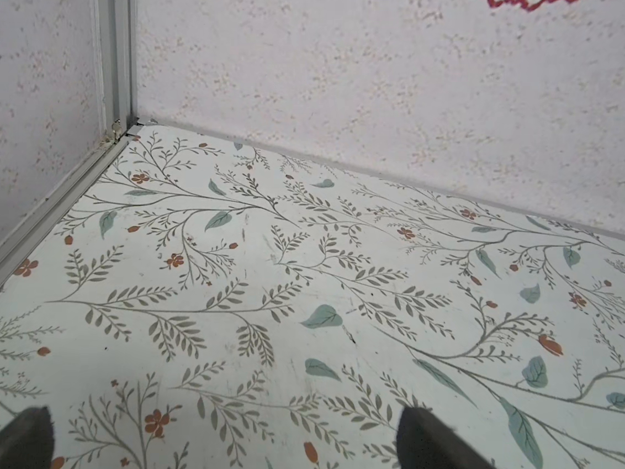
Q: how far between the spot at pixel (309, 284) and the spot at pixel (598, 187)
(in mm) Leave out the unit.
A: 382
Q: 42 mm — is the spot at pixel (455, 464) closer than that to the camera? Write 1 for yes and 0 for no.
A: 0
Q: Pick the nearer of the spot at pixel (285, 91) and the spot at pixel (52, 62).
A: spot at pixel (52, 62)
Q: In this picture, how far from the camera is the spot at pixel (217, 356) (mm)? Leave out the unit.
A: 228
